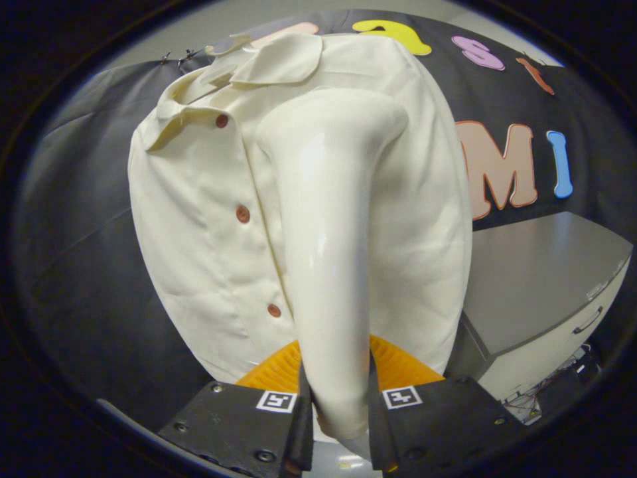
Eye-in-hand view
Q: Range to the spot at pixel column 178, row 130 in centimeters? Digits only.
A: 15.5
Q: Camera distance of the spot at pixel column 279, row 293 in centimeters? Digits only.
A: 17.1
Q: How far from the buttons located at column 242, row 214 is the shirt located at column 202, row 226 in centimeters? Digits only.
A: 4.9
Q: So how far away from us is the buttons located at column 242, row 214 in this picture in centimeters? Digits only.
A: 16.4
